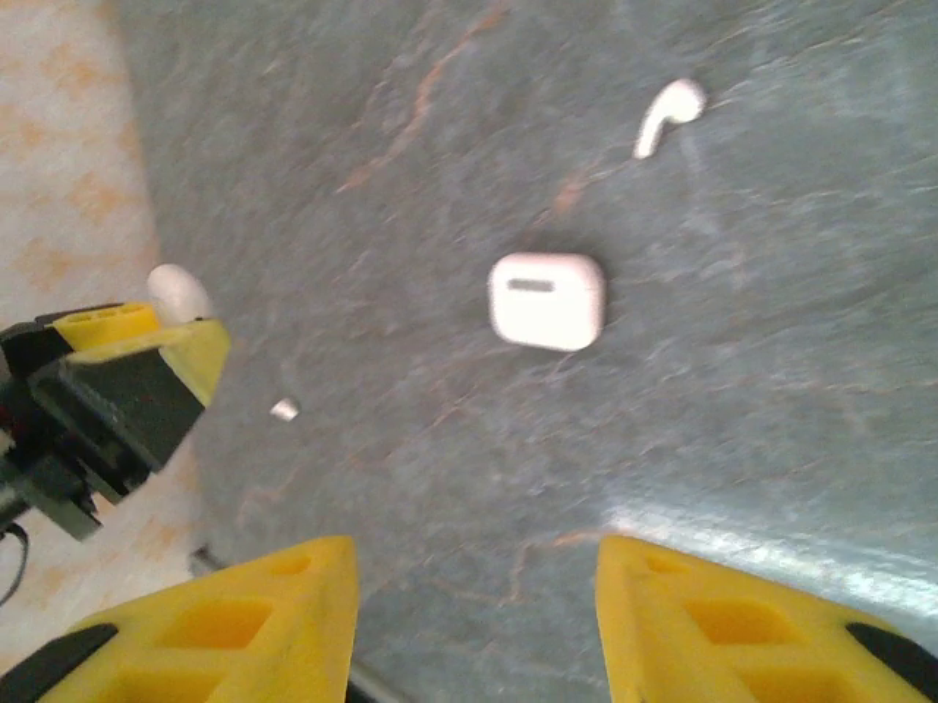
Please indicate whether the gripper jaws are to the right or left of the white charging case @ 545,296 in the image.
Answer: left
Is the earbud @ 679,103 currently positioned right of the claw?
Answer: Yes
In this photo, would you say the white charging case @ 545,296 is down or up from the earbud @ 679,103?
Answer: down
